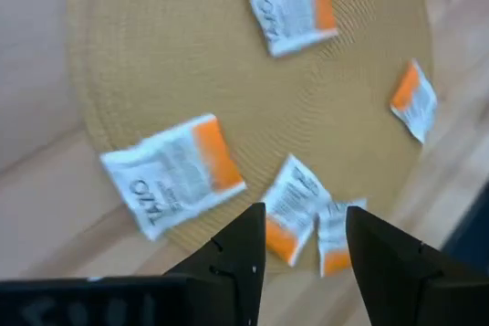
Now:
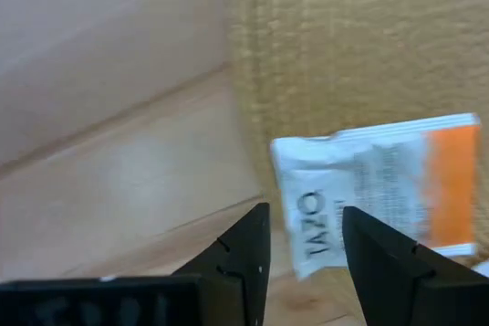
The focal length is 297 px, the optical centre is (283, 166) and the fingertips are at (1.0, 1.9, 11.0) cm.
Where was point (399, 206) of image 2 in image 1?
[194, 173]
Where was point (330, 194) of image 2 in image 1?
[150, 178]
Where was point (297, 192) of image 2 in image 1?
[127, 182]
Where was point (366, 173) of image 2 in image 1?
[167, 160]
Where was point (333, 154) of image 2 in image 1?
[143, 154]
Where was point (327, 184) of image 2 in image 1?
[146, 172]
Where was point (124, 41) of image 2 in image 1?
out of view
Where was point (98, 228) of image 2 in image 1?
out of view
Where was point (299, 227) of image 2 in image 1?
[138, 205]
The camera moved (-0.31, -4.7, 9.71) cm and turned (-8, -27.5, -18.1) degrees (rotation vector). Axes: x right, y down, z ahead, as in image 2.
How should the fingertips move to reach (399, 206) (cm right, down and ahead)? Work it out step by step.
Match in image 1: (194, 173)
Lens distortion: small
Corrected for the turn = (194, 173) rotated by (8, 27.5, 18.1) degrees = (346, 126)
Disparity in y = 126 - 206 = -80 px
Pixels from centre = 126 - 166 = -40 px
Depth = (focal length × move down - pixels from centre × move ahead) / disparity = (297 × (-4.7) - (-40) × 9.71) / (-80) = (-1395.9 - (-388.4)) / (-80) = -1007.5 / (-80) = 12.6 cm
Right of the camera = (x - centre x) × depth / focal length = (399 - 283) × 12.6 / 297 = 4.9 cm
Down from the camera = (y - centre y) × depth / focal length = (206 - 166) × 12.6 / 297 = 1.7 cm
Offset = (right, down, depth) - fingertips = (4.9, 1.7, 12.6) - (1.0, 1.9, 11.0) = (3.9, -0.2, 1.6) cm
Between the fingers? no
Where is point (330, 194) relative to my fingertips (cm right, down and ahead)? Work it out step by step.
Match in image 1: (150, 178)
Lens distortion: small
Corrected for the turn = (150, 178) rotated by (8, 27.5, 18.1) degrees = (307, 120)
Disparity in y = 120 - 194 = -74 px
Pixels from centre = 120 - 166 = -46 px
Depth = (focal length × move down - pixels from centre × move ahead) / disparity = (297 × (-4.7) - (-46) × 9.71) / (-74) = (-1395.9 - (-446.66)) / (-74) = -949.24 / (-74) = 12.8 cm
Right of the camera = (x - centre x) × depth / focal length = (330 - 283) × 12.8 / 297 = 2.0 cm
Down from the camera = (y - centre y) × depth / focal length = (194 - 166) × 12.8 / 297 = 1.2 cm
Offset = (right, down, depth) - fingertips = (2.0, 1.2, 12.8) - (1.0, 1.9, 11.0) = (1.0, -0.7, 1.8) cm
Between the fingers? no
